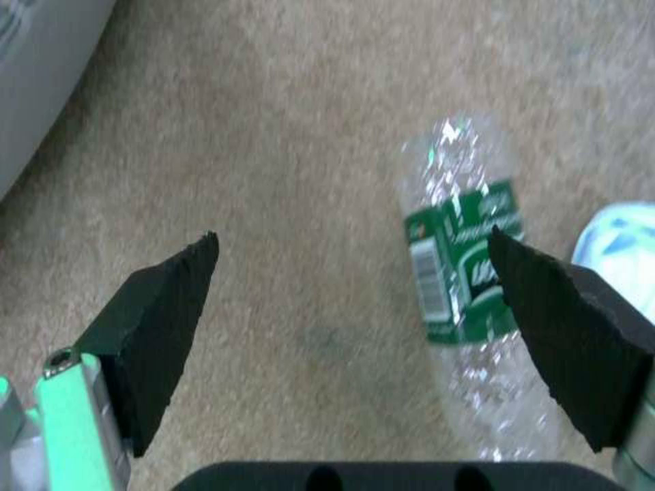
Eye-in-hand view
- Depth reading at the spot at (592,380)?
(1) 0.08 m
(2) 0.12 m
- 1
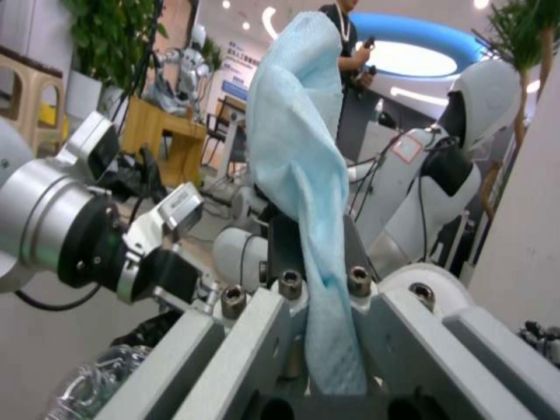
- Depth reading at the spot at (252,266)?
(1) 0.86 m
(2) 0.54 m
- 1
